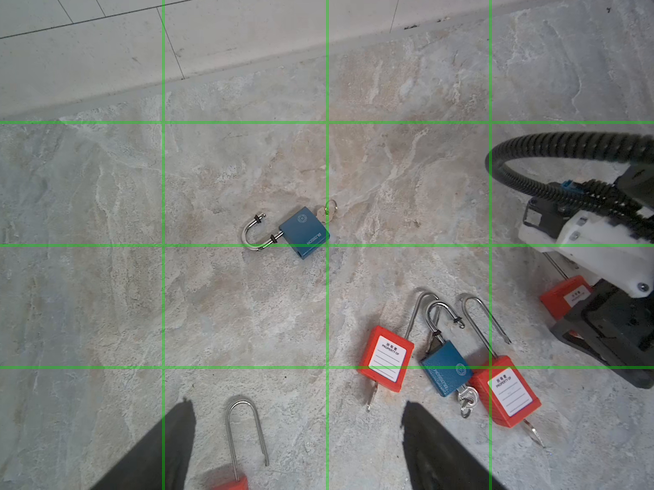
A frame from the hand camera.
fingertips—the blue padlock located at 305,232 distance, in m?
Close to 0.226 m.
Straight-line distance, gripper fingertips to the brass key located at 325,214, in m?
About 0.250 m straight-line.
